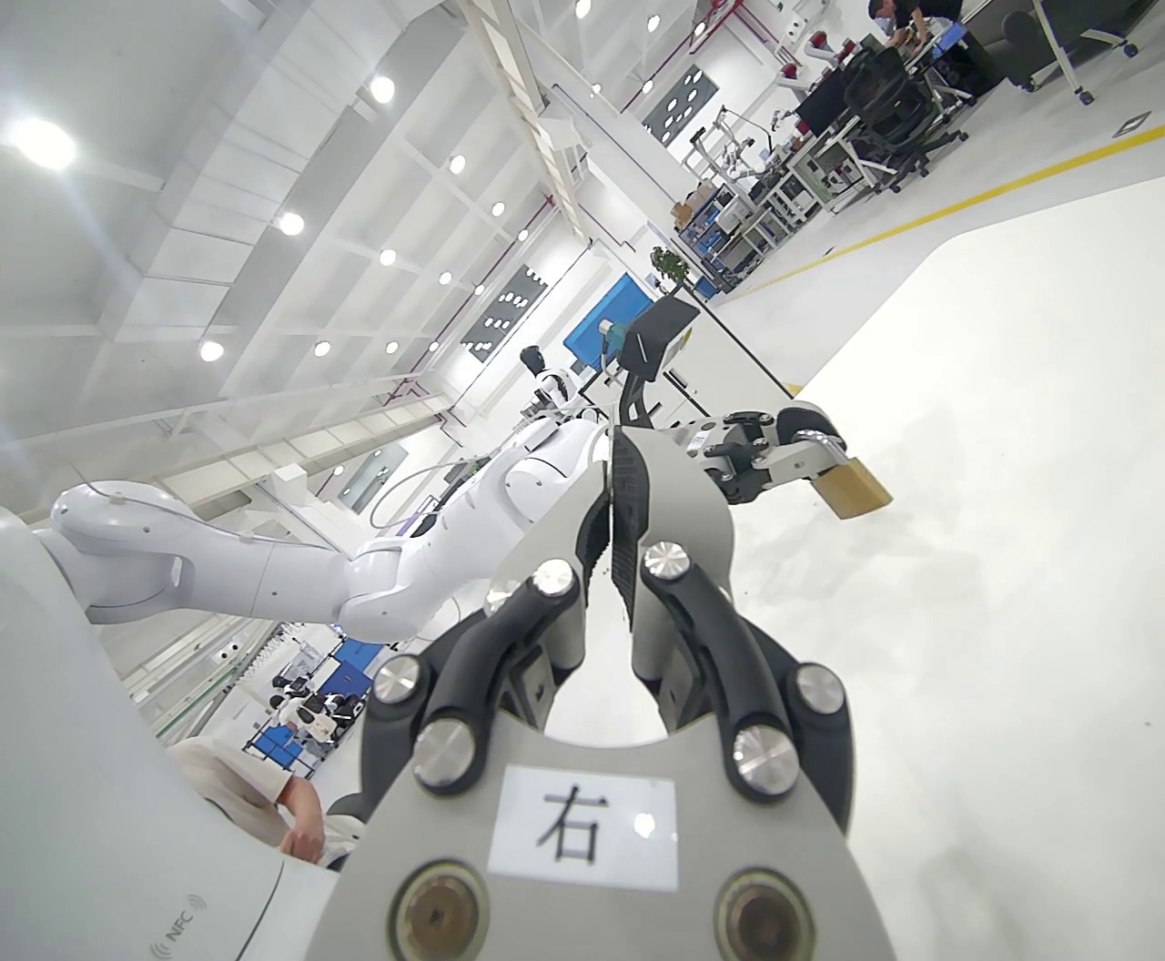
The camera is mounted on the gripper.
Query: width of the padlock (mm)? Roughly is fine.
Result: 36
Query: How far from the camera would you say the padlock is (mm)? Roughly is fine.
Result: 288
